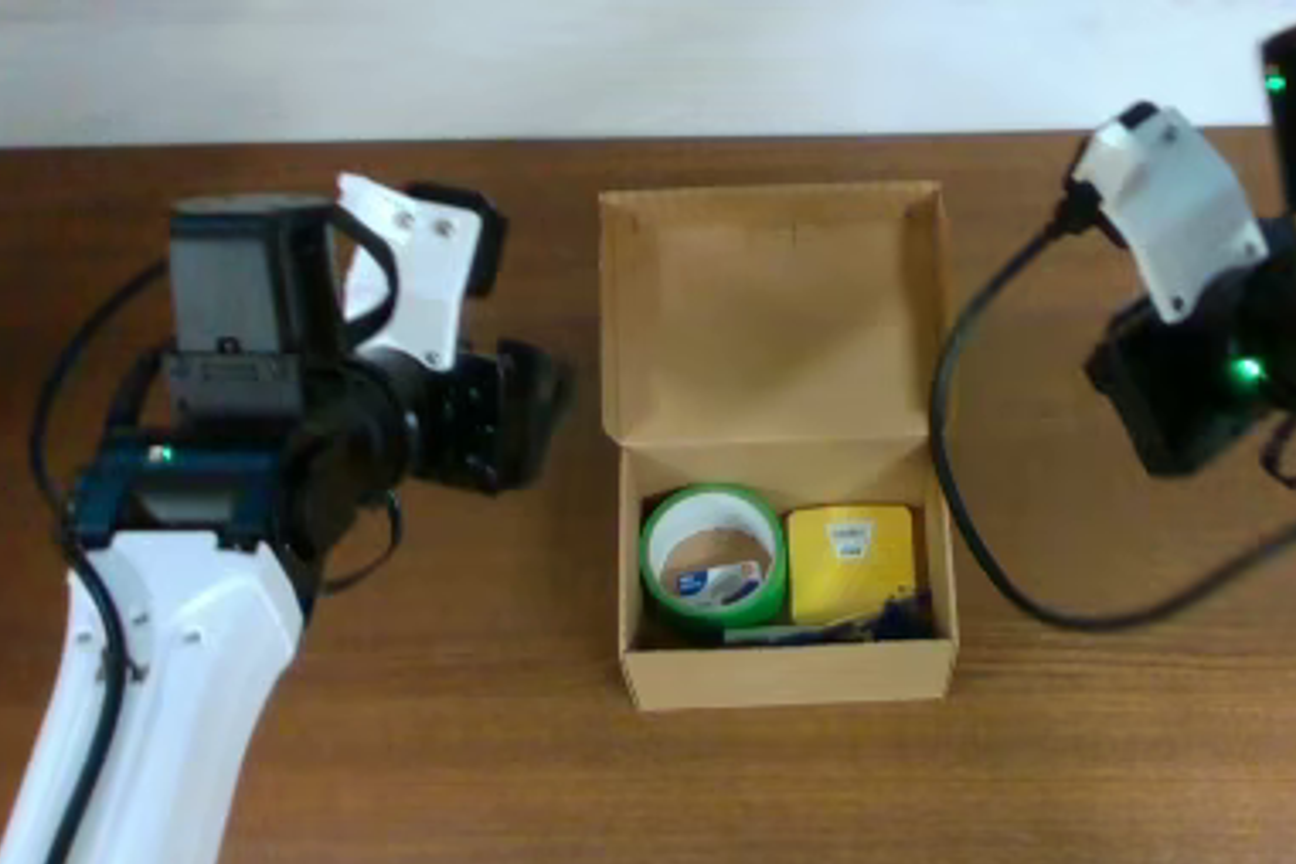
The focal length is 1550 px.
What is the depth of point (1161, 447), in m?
0.614
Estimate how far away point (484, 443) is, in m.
0.697
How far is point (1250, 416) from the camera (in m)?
0.625
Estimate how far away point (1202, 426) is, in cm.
61.5
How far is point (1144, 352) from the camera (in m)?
0.603
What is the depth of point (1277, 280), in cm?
56.4
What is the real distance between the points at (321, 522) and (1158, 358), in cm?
32.2
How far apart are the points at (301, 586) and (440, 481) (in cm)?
16.2
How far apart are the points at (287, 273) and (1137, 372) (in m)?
0.327
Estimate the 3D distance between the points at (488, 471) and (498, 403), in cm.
3.3
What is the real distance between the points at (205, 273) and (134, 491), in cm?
9.1
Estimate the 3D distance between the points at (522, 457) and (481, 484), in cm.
2.4
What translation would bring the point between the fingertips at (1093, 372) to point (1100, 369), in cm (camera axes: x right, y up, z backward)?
0.0, -0.1, 1.5
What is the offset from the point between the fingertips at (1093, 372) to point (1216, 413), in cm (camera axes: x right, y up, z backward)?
3.3, -3.1, 9.3
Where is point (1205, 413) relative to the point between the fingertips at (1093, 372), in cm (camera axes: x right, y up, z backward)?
2.8, -3.1, 9.5
